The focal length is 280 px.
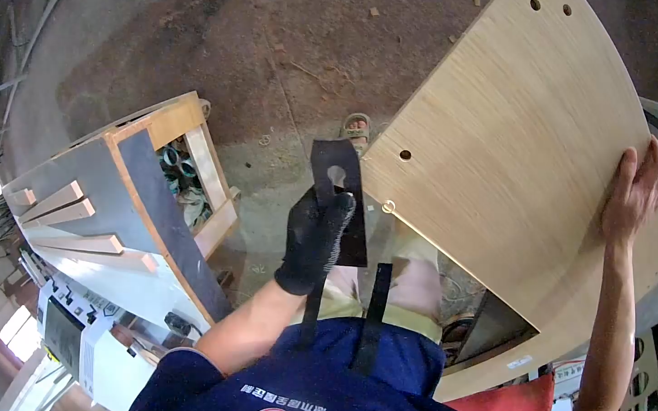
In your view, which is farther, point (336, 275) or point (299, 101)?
point (299, 101)

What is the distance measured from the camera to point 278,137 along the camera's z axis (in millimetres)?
1186

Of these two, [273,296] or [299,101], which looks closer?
[273,296]

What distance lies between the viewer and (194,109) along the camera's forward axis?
35.82 inches

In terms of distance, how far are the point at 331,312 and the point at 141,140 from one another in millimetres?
500

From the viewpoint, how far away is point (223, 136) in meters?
1.22

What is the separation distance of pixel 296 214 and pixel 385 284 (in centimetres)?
31.0

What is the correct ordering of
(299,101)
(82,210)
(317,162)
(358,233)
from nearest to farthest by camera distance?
(317,162)
(358,233)
(82,210)
(299,101)

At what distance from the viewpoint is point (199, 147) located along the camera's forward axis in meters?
1.00

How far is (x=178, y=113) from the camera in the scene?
0.84 meters

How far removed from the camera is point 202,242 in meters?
1.00

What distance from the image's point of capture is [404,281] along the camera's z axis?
0.59 m

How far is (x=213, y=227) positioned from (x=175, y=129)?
41.7 centimetres

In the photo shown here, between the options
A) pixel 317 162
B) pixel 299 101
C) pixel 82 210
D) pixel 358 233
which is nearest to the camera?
pixel 317 162

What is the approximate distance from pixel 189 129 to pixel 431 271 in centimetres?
93.2

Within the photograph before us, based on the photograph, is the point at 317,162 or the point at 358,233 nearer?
the point at 317,162

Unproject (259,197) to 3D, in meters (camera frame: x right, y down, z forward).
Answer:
(-0.343, -0.036, 1.368)

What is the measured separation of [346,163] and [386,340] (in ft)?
1.20

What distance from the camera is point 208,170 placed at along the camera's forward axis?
104.8 centimetres

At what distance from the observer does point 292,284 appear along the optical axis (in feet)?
1.05

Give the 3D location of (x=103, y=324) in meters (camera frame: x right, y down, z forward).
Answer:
(-1.490, 0.850, 1.309)

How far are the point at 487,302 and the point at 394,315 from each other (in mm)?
185

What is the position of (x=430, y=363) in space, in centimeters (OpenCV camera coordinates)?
(20.1, 30.8, 45.8)
